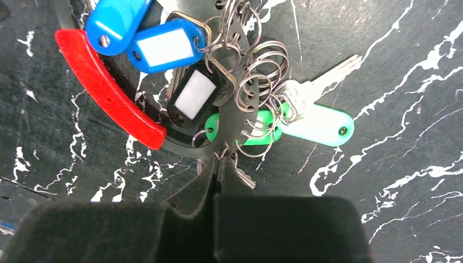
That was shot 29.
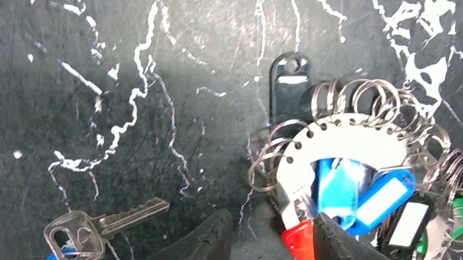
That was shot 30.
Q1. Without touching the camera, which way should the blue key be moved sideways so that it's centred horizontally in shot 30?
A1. Left.

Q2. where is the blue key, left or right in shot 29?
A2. Left.

